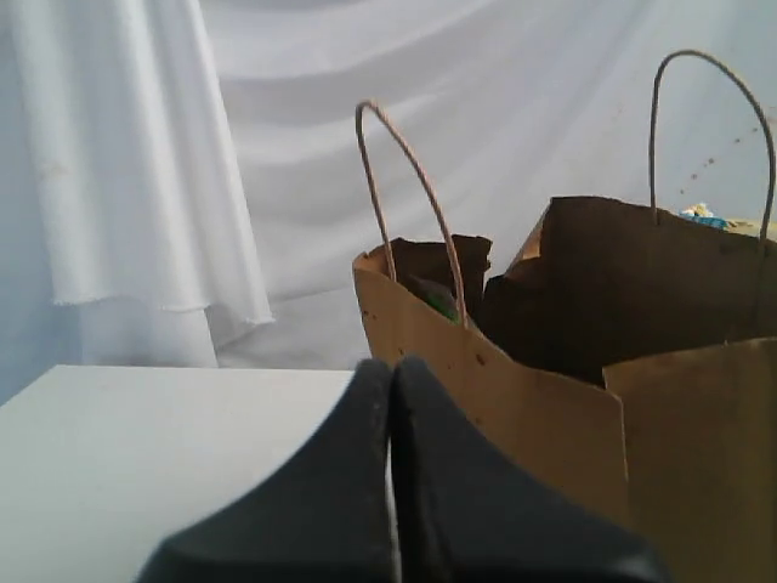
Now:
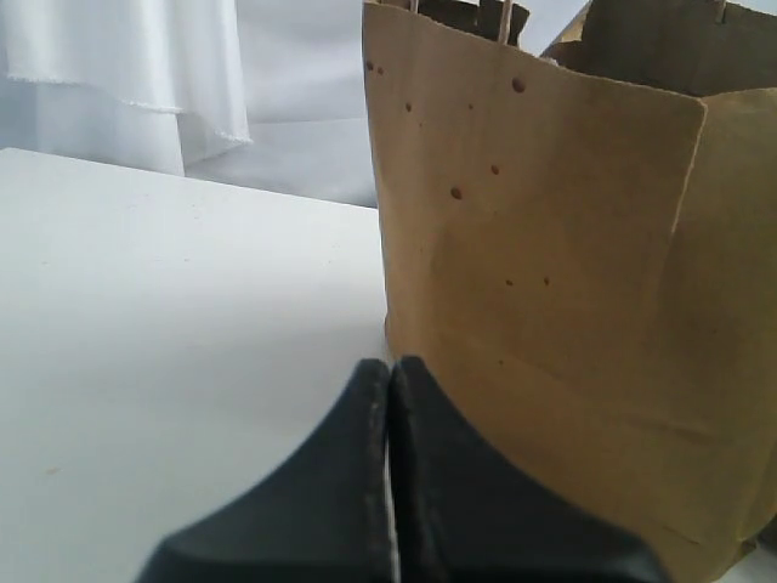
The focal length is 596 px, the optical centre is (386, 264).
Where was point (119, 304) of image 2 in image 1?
[167, 524]
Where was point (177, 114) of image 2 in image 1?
[205, 308]
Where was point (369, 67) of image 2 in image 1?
[365, 313]
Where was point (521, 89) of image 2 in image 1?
[483, 363]
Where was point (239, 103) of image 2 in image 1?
[259, 292]
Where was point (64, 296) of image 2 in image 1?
[117, 523]
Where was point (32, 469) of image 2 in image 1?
out of view
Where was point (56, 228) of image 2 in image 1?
[104, 447]
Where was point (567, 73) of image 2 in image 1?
[514, 364]
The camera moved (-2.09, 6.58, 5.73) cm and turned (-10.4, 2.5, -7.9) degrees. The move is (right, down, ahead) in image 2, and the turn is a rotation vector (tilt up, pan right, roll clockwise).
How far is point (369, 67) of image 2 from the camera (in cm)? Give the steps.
In image 1: (365, 313)
Lens distortion: small
Corrected for the turn = (365, 313) rotated by (10.4, -2.5, 7.9) degrees = (340, 200)
Disparity in y = 200 − 67 = 133 px
Pixels from centre = 200 − 264 = -64 px
Depth = (focal length × move down − pixels from centre × move ahead) ÷ disparity = (596 × 6.58 − (-64) × 5.73) ÷ 133 = (3921.68 − (-366.72)) ÷ 133 = 4288.4 ÷ 133 = 32.2 cm
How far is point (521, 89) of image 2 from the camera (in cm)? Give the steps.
In image 1: (483, 363)
Lens distortion: small
Corrected for the turn = (483, 363) rotated by (10.4, -2.5, 7.9) degrees = (448, 264)
Disparity in y = 264 − 89 = 175 px
Pixels from centre = 264 − 264 = 0 px
Depth = (focal length × move down − pixels from centre × move ahead) ÷ disparity = (596 × 6.58 − 0 × 5.73) ÷ 175 = (3921.68 − 0) ÷ 175 = 3921.68 ÷ 175 = 22.4 cm
